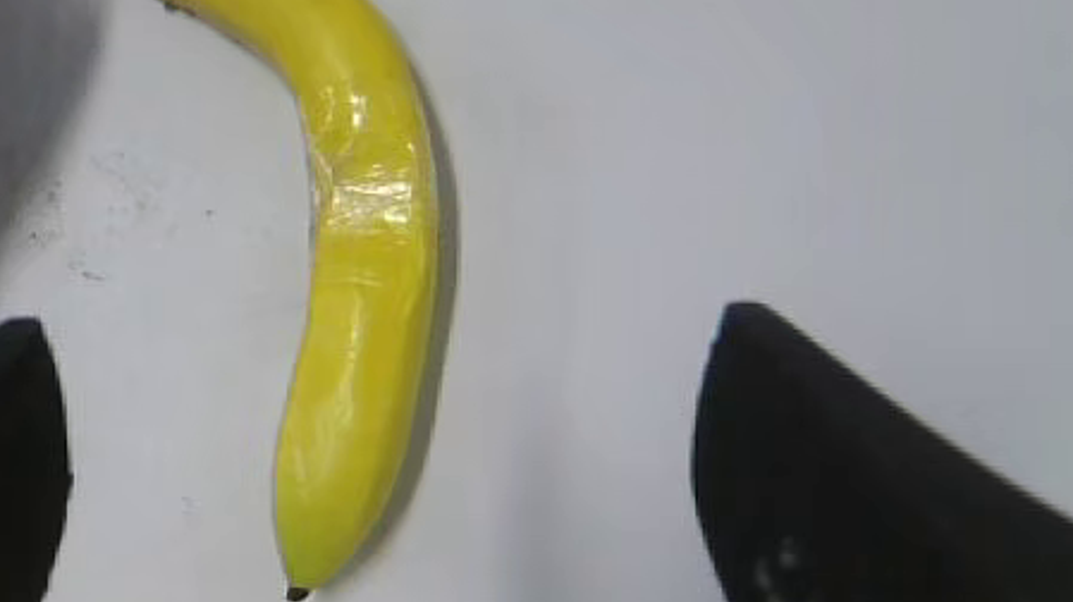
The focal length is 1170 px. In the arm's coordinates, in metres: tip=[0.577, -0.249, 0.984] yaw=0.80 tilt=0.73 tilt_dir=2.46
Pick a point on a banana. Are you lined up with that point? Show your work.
Banana: pixel (352, 247)
Where the gripper would land, going straight down: (431, 484)
Error right in the image ≈ -0.018 m
Error up in the image ≈ 0.056 m
Image right, in the arm's axes = (cos(yaw), sin(yaw)) = (cos(0.80), sin(0.80)) = (0.697, 0.717)
Image up, in the arm's axes = (-sin(yaw), cos(yaw)) = (-0.717, 0.697)
Move = error right × image right + error up × image up = -0.018 × (0.697, 0.717) + 0.056 × (-0.717, 0.697) = (-0.053, 0.026) m
Target = tip + move = (0.577, -0.249) + (-0.053, 0.026) = (0.524, -0.223) m
Distance to move = √((-0.053)² + 0.026²) = 0.059 m
Lined up (within 0.02 m)? 0.059 ≥ 0.02, so no
